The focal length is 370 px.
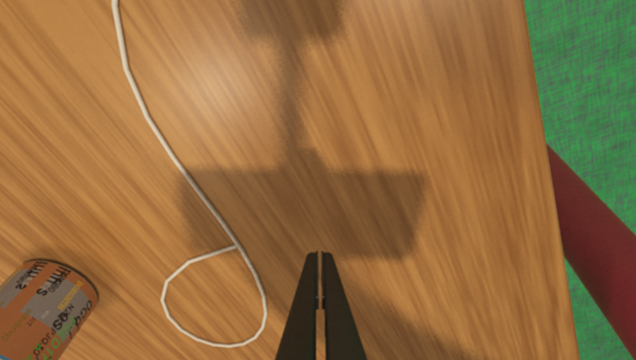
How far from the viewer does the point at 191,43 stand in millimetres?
213

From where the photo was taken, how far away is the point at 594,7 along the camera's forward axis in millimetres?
769

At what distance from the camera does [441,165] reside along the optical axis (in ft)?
0.799

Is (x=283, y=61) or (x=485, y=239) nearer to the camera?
(x=283, y=61)

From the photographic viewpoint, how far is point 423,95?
0.718 feet

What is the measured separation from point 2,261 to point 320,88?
33.5 cm

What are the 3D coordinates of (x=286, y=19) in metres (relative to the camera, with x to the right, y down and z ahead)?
(-0.017, -0.088, 0.202)

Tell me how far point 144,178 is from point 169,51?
98 mm

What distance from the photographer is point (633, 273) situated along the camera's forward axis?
1.445ft

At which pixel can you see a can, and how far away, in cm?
[24, 326], 27.5 cm

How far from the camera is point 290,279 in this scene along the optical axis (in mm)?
314

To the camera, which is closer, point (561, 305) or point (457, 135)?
point (457, 135)

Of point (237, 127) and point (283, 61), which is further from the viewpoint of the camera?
point (237, 127)

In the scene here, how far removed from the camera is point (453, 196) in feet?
0.840

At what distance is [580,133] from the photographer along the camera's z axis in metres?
0.917

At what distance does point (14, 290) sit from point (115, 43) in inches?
8.83

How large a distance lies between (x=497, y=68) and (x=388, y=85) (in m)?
0.061

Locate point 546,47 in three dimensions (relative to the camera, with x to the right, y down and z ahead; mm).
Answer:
(504, -292, 816)
